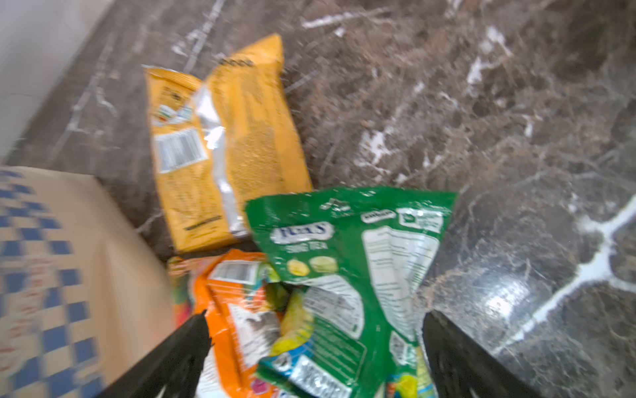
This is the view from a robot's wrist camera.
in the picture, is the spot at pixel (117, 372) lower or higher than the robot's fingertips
lower
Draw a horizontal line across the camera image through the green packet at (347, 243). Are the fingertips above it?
no
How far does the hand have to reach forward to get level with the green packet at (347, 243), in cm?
5.2
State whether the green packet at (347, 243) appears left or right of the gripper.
right
